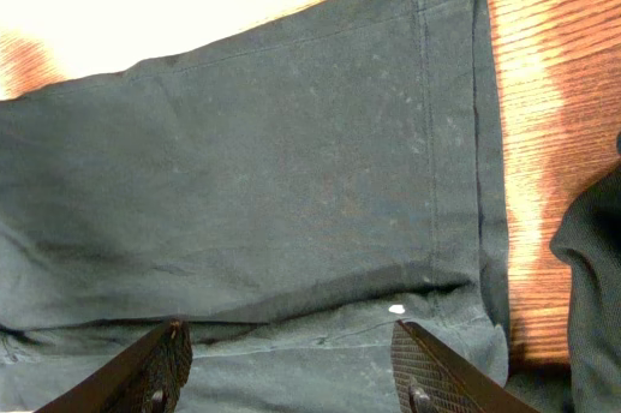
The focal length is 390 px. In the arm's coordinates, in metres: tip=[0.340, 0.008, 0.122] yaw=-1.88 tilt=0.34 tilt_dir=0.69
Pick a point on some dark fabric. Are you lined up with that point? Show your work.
Dark fabric: at (615, 240)
Going straight down, the gripper lands at: (360, 203)
Gap right in the picture ≈ 0.115 m
Gap up in the picture ≈ -0.002 m
Picture right, in the arm's axes = (cos(yaw), sin(yaw)) = (cos(-1.88), sin(-1.88)) = (-0.304, -0.953)
Picture up, in the arm's axes = (-sin(yaw), cos(yaw)) = (0.953, -0.304)
Move = gap right × picture right + gap up × picture up = 0.115 × (-0.304, -0.953) + (-0.002) × (0.953, -0.304) = (-0.037, -0.109) m
New position = tip + move = (0.340, 0.008) + (-0.037, -0.109) = (0.303, -0.101) m
Length of the move = √((-0.037)² + (-0.109)²) = 0.115 m
Lined up (within 0.02 m)? 0.115 ≥ 0.02, so no
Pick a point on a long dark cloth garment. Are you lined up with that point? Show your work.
Long dark cloth garment: at (244, 189)
Going straight down, the gripper lands at: (360, 203)
Gap right in the picture ≈ -0.070 m
Gap up in the picture ≈ 0.003 m
Picture right, in the arm's axes = (cos(yaw), sin(yaw)) = (cos(-1.88), sin(-1.88)) = (-0.304, -0.953)
Picture up, in the arm's axes = (-sin(yaw), cos(yaw)) = (0.953, -0.304)
Move = gap right × picture right + gap up × picture up = -0.070 × (-0.304, -0.953) + 0.003 × (0.953, -0.304) = (0.024, 0.066) m
New position = tip + move = (0.340, 0.008) + (0.024, 0.066) = (0.364, 0.074) m
Length of the move = √(0.024² + 0.066²) = 0.070 m
Lined up (within 0.02 m)? 0.070 ≥ 0.02, so no
